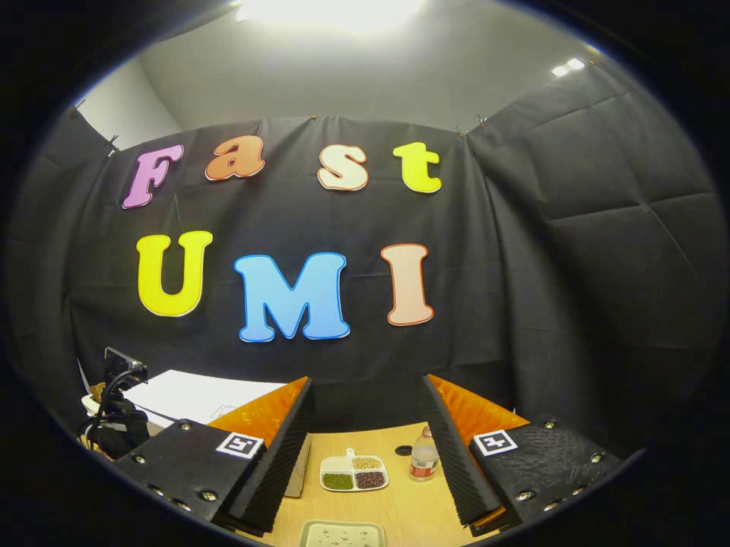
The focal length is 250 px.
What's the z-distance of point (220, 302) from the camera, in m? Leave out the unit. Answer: 0.627
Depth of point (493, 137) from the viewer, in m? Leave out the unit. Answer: 0.715
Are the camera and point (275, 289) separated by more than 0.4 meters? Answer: Yes
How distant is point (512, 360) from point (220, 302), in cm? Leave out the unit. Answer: 89.2
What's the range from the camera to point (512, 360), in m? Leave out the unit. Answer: 0.587
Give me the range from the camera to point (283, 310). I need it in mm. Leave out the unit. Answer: 667
